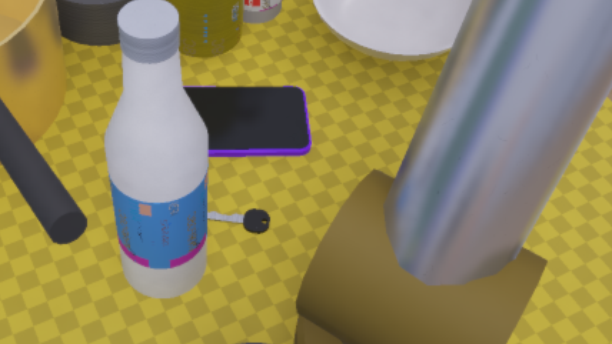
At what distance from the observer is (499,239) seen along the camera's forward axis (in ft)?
1.332

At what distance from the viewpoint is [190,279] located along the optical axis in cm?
54.7

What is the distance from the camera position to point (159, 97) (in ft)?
1.353

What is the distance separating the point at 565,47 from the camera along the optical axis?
34.8cm

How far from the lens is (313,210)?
61.0 centimetres
